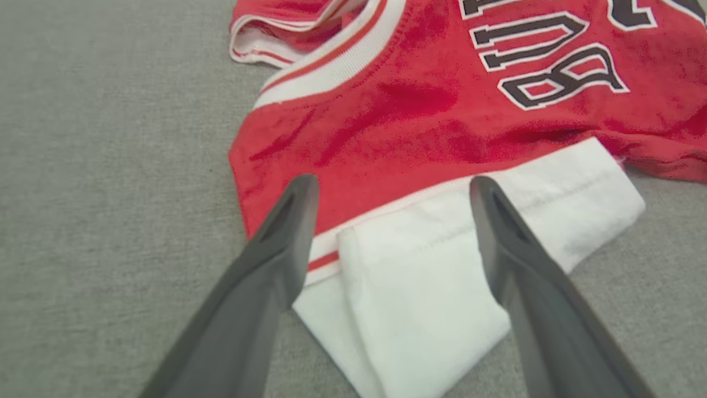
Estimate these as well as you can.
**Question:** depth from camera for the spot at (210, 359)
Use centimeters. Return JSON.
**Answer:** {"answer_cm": 6.7}

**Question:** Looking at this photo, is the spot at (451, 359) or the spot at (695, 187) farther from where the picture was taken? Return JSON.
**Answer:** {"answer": "spot at (695, 187)"}

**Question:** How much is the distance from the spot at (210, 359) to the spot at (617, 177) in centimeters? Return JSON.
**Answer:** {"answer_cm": 15.9}

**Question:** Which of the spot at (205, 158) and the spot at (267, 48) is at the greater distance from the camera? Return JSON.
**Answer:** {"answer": "spot at (267, 48)"}

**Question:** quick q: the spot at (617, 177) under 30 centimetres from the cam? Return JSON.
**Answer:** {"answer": true}

